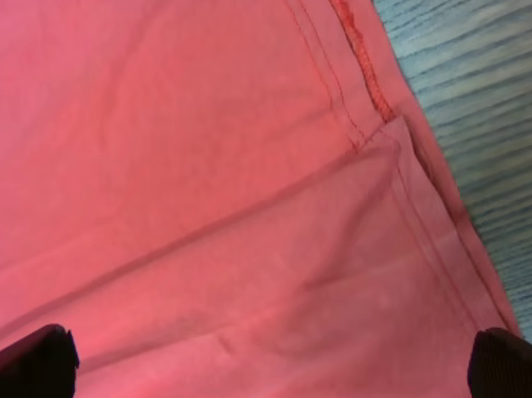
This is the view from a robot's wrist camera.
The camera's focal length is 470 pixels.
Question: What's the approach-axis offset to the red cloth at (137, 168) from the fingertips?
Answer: 0.177 meters

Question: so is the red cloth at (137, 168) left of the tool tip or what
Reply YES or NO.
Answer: YES

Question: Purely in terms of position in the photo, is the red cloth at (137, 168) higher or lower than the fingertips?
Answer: higher

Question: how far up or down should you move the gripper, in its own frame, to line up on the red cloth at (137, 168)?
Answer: down by 0.035 meters

